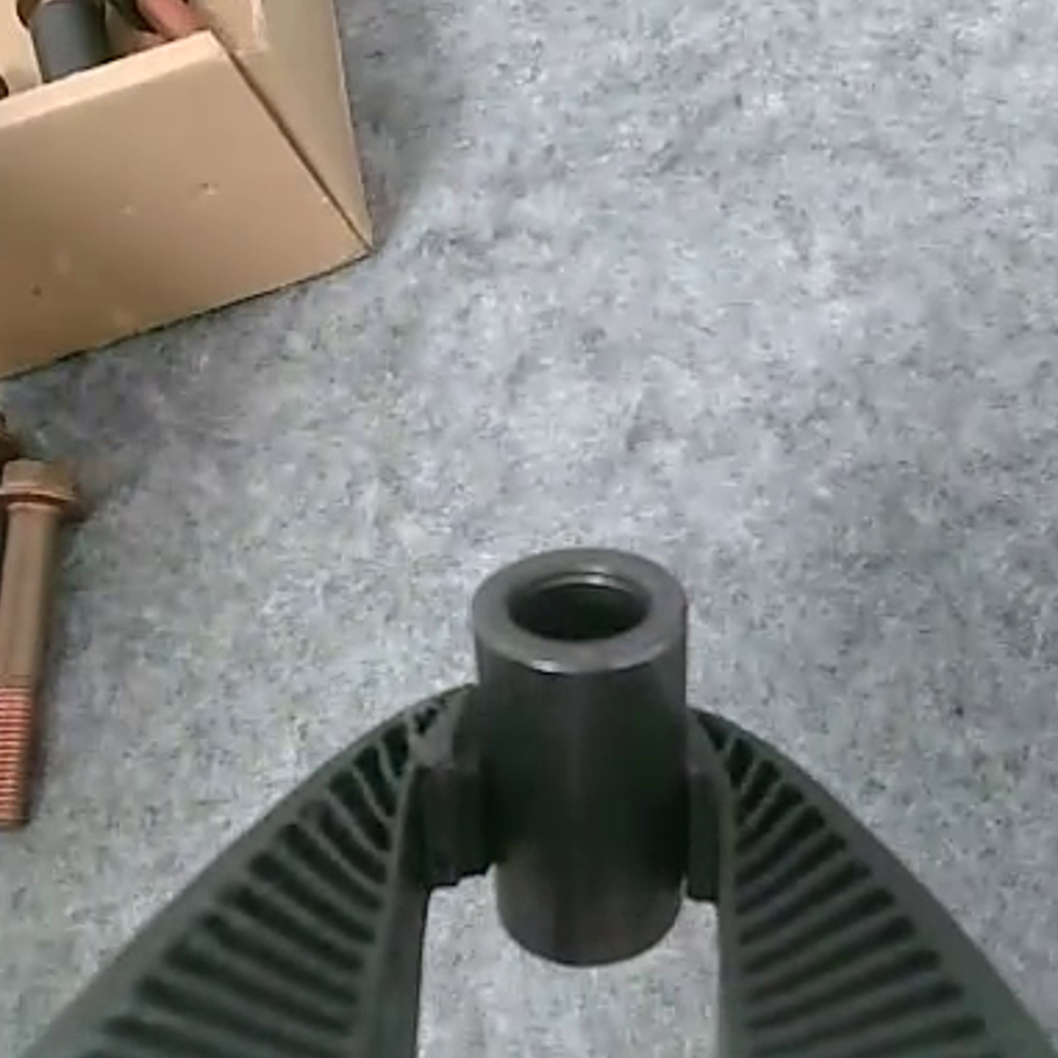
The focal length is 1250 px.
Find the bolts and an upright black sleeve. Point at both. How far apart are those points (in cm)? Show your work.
Bolts: at (23, 617), depth ≈ 25.4 cm
Upright black sleeve: at (581, 809), depth ≈ 11.2 cm
Difference in the image plane ≈ 12.1 cm
Depth difference = 25.4 − 11.2 = 14.2 cm
Straight-line distance = √(difference in the image plane² + depth difference²) = √(12.1² + 14.2²) = 18.7 cm
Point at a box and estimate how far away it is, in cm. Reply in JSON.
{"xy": [51, 179], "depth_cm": 23.7}
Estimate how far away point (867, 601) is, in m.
0.234
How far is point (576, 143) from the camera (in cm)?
28.5
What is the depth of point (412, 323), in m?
0.275
